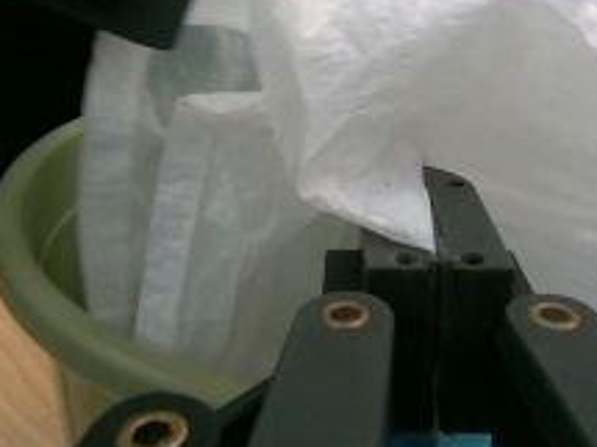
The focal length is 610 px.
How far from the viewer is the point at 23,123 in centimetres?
109.1

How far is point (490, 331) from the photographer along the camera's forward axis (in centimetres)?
7.8

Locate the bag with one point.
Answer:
(495, 29)

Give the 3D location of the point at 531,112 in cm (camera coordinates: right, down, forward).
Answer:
(5.1, -2.4, 12.7)

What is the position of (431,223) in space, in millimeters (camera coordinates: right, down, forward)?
(21, 0, 93)

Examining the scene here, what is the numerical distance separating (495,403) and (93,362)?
0.312ft

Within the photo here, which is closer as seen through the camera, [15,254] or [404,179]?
[404,179]

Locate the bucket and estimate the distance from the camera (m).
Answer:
(34, 267), 0.164 m

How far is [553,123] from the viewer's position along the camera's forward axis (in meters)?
0.13

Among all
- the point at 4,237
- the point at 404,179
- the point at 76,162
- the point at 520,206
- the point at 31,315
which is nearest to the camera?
the point at 404,179

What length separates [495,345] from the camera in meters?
0.08

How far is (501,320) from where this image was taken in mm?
71

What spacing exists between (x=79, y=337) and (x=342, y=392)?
0.10m

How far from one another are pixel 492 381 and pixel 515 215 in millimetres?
61

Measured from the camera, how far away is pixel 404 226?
0.302 ft

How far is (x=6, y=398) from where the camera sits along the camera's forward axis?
15.04 inches

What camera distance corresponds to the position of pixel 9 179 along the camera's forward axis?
20.6 cm

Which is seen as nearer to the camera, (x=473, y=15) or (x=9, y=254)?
(x=473, y=15)

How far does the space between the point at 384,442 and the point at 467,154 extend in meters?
0.09
